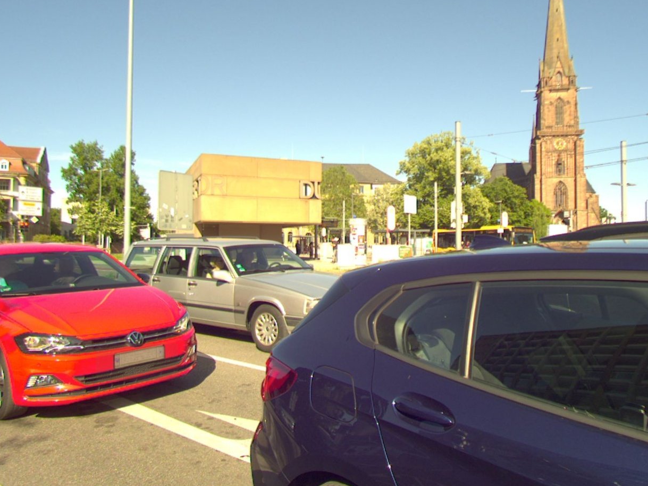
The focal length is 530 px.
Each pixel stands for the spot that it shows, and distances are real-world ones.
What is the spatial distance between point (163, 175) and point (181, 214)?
1200 mm

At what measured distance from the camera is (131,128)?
16494 millimetres

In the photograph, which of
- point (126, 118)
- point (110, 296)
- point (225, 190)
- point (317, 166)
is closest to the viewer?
point (110, 296)

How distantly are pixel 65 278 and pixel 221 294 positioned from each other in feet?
6.37

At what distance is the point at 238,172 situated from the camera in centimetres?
3862

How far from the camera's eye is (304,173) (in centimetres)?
4040

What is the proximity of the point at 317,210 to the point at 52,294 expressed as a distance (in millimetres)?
35760

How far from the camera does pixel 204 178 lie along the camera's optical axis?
37.8 meters

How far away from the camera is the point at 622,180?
2939 centimetres

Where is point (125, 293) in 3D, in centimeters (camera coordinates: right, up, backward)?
(-191, -47, -520)

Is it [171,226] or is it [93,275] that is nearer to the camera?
[93,275]

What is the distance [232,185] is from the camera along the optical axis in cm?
3848

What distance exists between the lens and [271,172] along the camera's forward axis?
3951 cm

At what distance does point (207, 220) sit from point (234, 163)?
4481 mm

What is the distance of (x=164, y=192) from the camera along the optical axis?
1478 cm

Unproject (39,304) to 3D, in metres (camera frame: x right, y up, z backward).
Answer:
(-2.43, -0.51, -4.64)

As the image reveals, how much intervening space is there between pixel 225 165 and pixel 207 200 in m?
2.80

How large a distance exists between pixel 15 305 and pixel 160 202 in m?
10.5

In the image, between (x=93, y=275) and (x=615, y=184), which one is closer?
(x=93, y=275)

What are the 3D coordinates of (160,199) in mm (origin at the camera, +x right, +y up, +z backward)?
(-4479, 1191, -14751)

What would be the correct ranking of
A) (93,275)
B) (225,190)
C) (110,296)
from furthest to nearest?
(225,190)
(93,275)
(110,296)

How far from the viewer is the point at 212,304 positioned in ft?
24.3

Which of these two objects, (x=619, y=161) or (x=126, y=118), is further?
(x=619, y=161)
